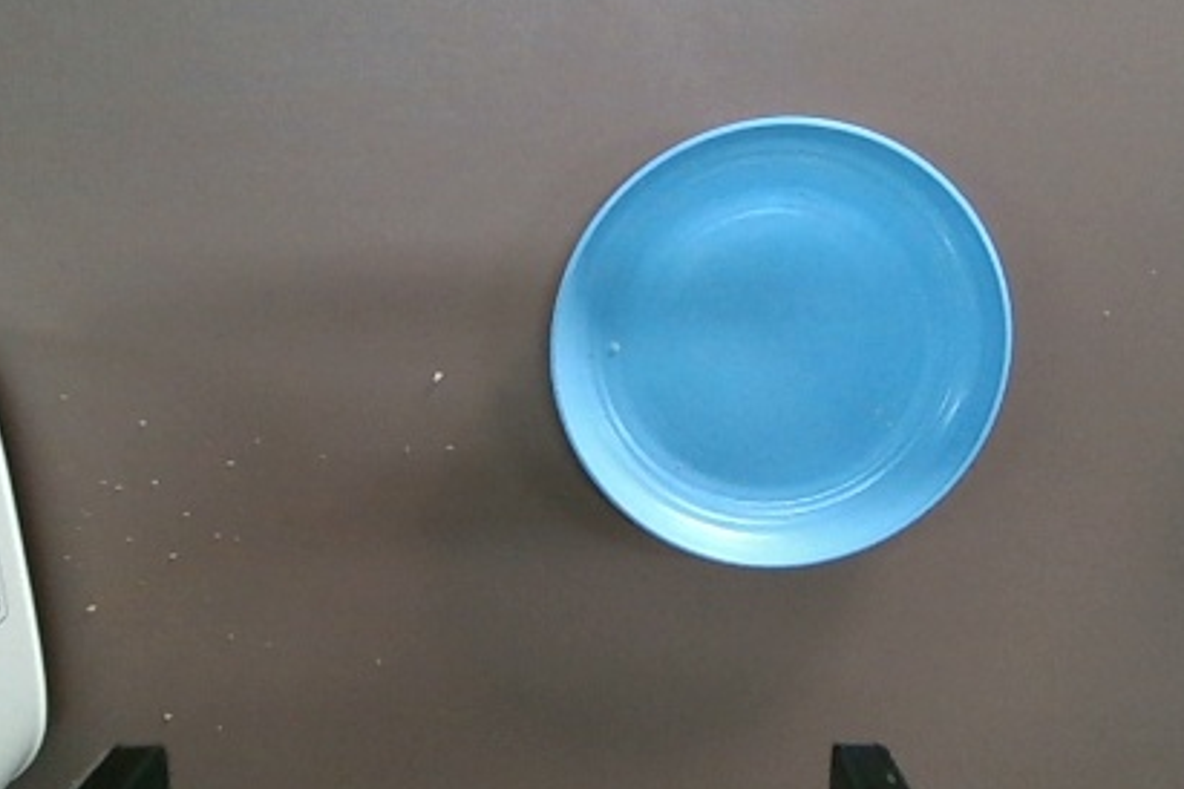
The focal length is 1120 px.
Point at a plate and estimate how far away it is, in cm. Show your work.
Location: (785, 312)
Opposite edges: (551, 342), (1009, 342)
Size in the image = 1009 - 551 = 458 px
True size: about 19.7 cm
Distance = focal length * true size / size in the image = 1120 * 19.7 / 458 = 48.2 cm
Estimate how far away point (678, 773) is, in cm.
55.0
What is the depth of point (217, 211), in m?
0.484
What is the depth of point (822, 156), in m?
0.474
